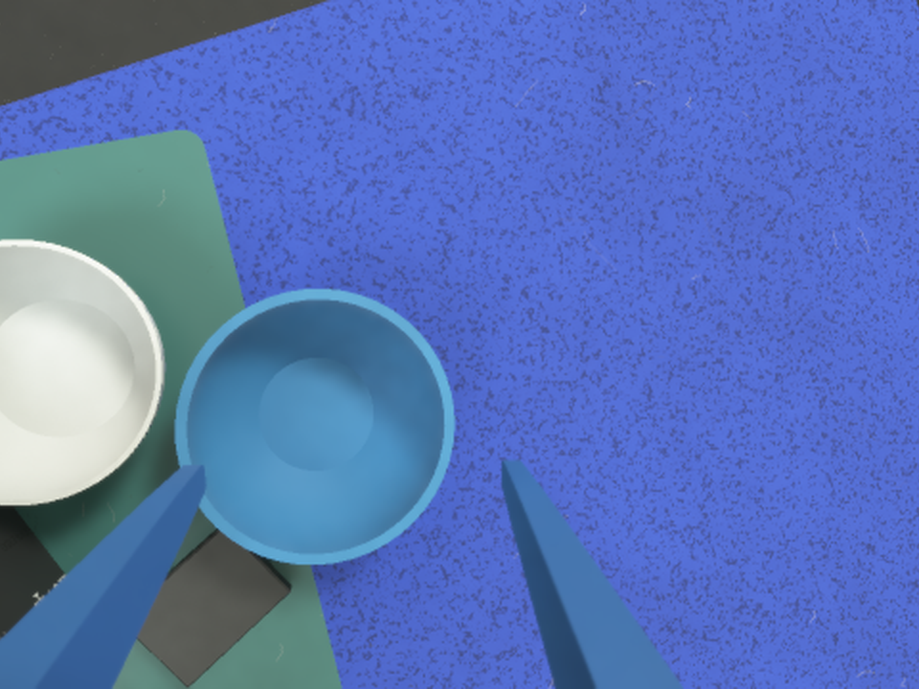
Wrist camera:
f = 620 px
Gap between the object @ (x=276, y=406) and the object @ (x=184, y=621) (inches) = 0.6
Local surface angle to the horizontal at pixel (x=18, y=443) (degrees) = 50
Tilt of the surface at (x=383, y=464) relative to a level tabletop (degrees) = 46
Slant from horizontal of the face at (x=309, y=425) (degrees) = 0
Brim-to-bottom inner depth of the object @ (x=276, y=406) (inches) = 1.4
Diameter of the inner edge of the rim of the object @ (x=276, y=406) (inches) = 3.4
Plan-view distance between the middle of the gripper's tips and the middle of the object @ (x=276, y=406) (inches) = 0.2
